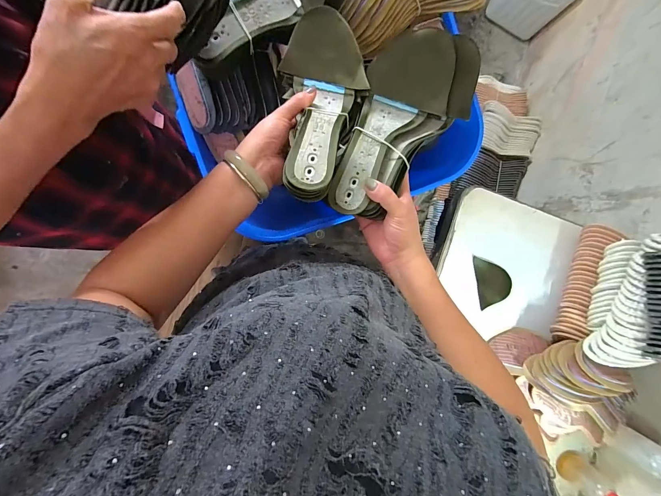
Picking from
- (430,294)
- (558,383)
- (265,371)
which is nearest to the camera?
(265,371)

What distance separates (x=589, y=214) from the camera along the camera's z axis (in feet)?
3.065

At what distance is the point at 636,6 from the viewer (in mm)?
990

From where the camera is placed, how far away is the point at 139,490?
116 mm

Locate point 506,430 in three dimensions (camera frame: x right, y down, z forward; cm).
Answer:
(12.0, 12.5, 20.8)

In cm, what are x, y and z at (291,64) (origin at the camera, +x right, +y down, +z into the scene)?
(-5.1, -23.9, 39.5)

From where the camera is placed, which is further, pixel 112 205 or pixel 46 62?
pixel 112 205

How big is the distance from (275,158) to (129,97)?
0.150m

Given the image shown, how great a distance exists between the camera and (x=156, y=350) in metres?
0.167

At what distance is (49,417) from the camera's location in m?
0.122

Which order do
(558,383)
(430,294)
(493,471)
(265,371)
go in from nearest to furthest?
(265,371) → (493,471) → (430,294) → (558,383)

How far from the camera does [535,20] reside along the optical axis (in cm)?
137.0

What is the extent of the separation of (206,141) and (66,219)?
0.886 ft

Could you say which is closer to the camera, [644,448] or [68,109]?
[68,109]

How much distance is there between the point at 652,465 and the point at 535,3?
1.669 metres

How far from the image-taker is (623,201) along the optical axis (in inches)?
33.27

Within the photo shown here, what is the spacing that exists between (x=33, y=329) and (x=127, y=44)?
0.765ft

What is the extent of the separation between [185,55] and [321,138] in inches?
8.16

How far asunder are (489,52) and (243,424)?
1914mm

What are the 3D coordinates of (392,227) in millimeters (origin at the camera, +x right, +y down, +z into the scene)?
(76, -25, 373)

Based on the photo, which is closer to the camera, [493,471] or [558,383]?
[493,471]

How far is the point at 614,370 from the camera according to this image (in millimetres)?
554

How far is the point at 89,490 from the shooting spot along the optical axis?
11.1 centimetres
